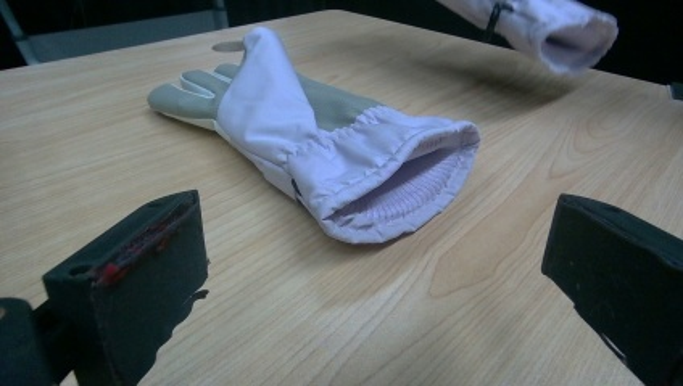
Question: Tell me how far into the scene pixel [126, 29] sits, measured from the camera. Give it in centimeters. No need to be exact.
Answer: around 139 centimeters

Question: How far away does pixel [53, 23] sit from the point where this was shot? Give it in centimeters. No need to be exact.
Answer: around 125 centimeters

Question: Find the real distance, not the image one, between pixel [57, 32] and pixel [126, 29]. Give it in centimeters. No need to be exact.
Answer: around 23 centimeters

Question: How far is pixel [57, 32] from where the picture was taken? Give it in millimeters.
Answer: around 1264 millimeters

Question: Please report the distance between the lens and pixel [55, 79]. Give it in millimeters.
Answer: around 347 millimeters

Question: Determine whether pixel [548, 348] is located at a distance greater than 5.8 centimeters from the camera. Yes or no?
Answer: yes

